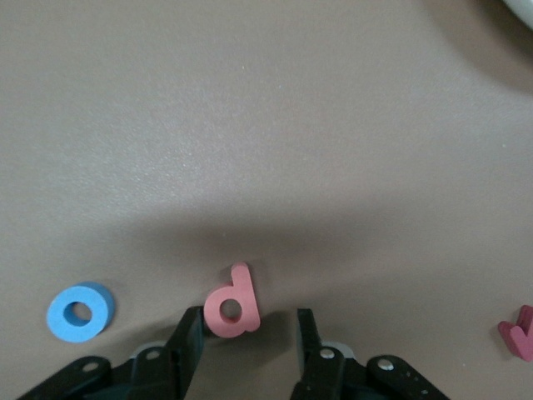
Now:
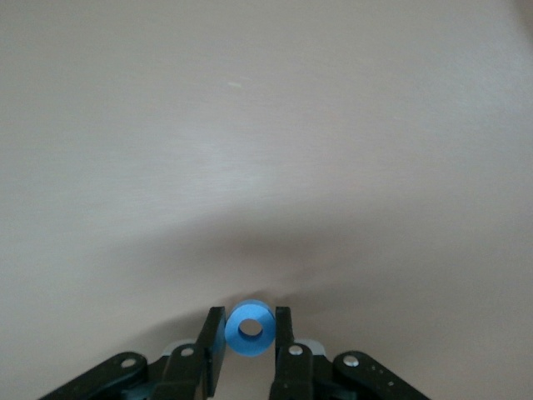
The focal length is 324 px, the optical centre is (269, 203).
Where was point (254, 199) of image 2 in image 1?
[37, 151]
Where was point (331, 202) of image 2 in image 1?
[143, 164]
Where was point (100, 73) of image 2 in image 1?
out of view
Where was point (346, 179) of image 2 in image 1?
[166, 137]
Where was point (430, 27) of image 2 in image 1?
out of view
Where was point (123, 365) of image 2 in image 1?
on the gripper
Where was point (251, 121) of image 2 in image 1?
[40, 48]
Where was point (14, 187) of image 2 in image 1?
out of view
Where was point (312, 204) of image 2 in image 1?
[118, 164]
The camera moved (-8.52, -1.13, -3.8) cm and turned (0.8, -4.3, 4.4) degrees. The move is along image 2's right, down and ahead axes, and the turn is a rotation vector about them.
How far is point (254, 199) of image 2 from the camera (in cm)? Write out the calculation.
Same point in image 1: (37, 151)
Lens distortion: small
Without the rotation = (37, 151) rotated by (-0.8, 4.3, -4.4) degrees = (69, 174)
Parallax in x = 69 − 254 = -185 px
Pixels from centre = 69 − 269 = -200 px
Depth = (focal length × move right − pixels from centre × move ahead) / parallax = (324 × (-8.52) − (-200) × (-3.8)) / (-185) = (-2760.48 − 760) / (-185) = -3520.48 / (-185) = 19.0 cm
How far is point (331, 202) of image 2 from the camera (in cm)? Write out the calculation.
Same point in image 1: (143, 164)
Lens distortion: small
Without the rotation = (143, 164) rotated by (-0.8, 4.3, -4.4) degrees = (168, 178)
Parallax in x = 168 − 331 = -163 px
Pixels from centre = 168 − 269 = -101 px
Depth = (focal length × move right − pixels from centre × move ahead) / parallax = (324 × (-8.52) − (-101) × (-3.8)) / (-163) = (-2760.48 − 383.8) / (-163) = -3144.28 / (-163) = 19.3 cm
